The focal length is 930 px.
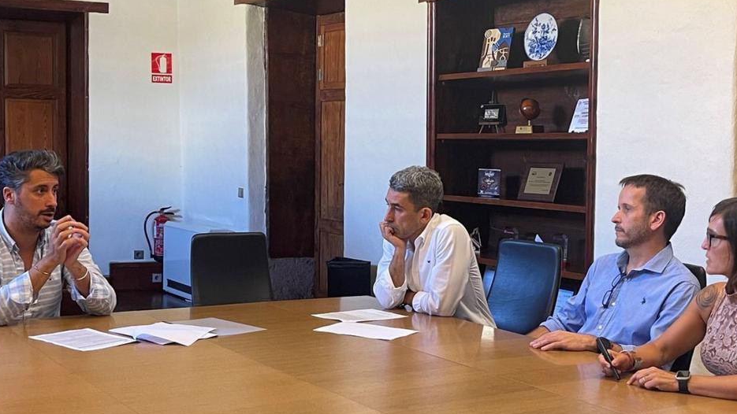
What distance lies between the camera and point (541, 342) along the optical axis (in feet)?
9.82

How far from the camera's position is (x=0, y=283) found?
3317mm

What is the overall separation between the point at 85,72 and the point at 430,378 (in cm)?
663

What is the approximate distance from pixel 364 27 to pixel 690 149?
284 cm

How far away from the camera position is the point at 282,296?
793 centimetres

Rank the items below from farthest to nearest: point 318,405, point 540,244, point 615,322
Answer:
point 540,244 → point 615,322 → point 318,405

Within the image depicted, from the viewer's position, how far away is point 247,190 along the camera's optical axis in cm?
786

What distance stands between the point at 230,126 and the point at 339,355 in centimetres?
546

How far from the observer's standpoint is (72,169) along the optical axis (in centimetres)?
858

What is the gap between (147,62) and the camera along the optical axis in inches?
340

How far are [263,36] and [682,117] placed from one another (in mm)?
4241

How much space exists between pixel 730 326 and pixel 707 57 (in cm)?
216

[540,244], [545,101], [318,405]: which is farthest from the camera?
[545,101]

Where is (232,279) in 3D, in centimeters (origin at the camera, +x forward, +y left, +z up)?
(432, 63, -34)

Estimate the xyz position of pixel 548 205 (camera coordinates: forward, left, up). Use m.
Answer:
(5.22, -1.00, 0.01)

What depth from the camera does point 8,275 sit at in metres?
3.36

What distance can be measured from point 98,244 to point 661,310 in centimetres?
656

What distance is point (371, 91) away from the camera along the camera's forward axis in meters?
6.56

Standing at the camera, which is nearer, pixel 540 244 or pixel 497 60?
pixel 540 244

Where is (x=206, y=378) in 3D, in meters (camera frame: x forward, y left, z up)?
(2.53, 0.44, -0.47)

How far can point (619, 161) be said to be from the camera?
4.77 metres

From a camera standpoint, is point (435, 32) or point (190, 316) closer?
point (190, 316)

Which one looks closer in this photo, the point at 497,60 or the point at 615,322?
the point at 615,322
